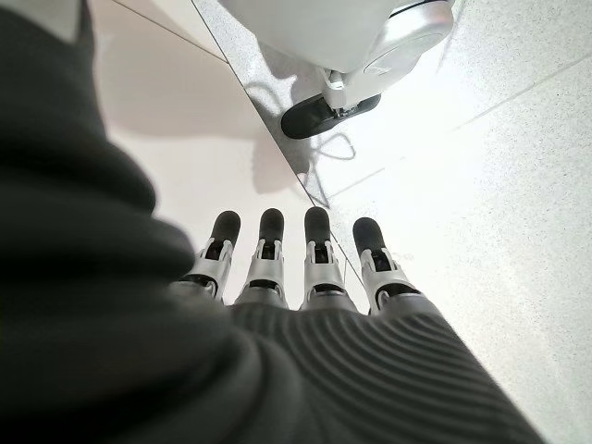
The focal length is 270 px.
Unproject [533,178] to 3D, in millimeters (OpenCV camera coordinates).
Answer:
(407, -73, 421)

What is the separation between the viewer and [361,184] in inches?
19.49

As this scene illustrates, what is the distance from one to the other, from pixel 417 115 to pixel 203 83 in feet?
1.11

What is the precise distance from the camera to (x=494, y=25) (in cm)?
39.5

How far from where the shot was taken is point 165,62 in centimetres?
26.5

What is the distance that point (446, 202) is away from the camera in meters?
0.46

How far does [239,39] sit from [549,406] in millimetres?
869

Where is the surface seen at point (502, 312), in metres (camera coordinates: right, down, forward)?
(0.404, 0.153, 0.476)

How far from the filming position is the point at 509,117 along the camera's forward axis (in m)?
0.41

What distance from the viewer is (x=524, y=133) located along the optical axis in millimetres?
413

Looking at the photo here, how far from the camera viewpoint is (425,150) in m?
0.45

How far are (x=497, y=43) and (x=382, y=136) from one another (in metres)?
0.20

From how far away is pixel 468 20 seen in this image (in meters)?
0.40

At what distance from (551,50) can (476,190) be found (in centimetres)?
22.0

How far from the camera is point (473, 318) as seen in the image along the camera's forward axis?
19.43 inches

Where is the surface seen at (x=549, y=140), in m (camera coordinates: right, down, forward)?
(0.419, -0.128, 0.405)

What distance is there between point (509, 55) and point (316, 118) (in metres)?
0.29

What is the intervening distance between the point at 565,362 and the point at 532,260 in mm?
201
